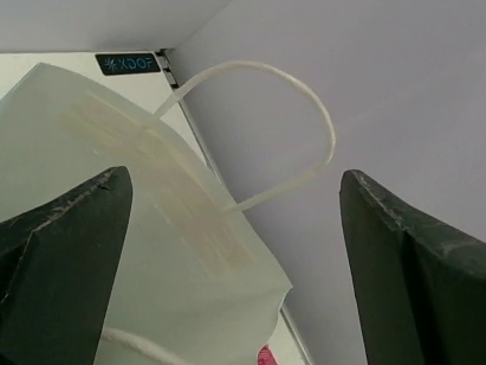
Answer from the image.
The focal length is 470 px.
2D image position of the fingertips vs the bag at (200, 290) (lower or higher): Higher
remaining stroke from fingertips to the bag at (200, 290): 0.026 m
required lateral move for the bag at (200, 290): Left
